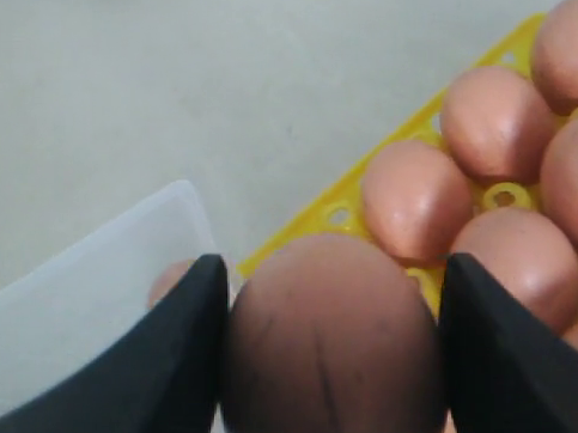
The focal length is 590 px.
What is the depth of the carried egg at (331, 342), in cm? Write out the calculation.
Actual size ≈ 3.6 cm
Endpoints: (227, 342), (437, 342)
Size in the image = 437 - 227 = 210 px
Distance = focal length * actual size / size in the image = 590 * 3.6 / 210 = 10.1 cm
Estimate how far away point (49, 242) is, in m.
0.387
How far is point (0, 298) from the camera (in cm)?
36.5
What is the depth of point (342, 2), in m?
0.448
